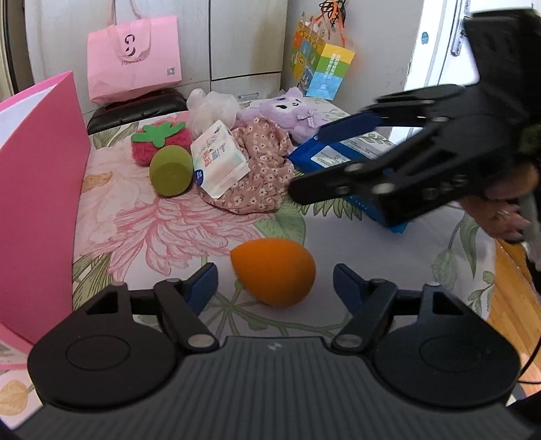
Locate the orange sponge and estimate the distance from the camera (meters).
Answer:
[274,271], 0.137 meters

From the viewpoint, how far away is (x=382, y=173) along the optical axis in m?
0.113

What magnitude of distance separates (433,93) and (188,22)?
35.96 inches

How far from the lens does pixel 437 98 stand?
0.145 metres

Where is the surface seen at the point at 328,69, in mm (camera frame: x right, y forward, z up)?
(169, 674, 422)

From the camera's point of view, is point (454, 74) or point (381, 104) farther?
point (454, 74)

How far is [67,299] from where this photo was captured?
12.2 cm

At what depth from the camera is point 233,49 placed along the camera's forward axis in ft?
2.856

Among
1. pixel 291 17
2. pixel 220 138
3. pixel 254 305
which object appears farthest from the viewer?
pixel 291 17

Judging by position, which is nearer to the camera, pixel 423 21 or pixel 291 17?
pixel 423 21

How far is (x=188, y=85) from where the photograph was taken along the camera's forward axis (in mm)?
881

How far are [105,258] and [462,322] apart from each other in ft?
0.700

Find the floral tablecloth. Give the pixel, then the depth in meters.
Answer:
[389,257], 0.184 meters

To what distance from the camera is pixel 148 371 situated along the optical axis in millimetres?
45

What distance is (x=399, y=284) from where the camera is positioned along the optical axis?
0.545 ft

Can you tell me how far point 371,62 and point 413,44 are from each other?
162 mm

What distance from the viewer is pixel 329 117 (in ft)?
1.197

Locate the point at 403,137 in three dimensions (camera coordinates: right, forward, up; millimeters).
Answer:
(398, 676, 217)

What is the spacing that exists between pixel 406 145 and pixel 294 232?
0.366 ft
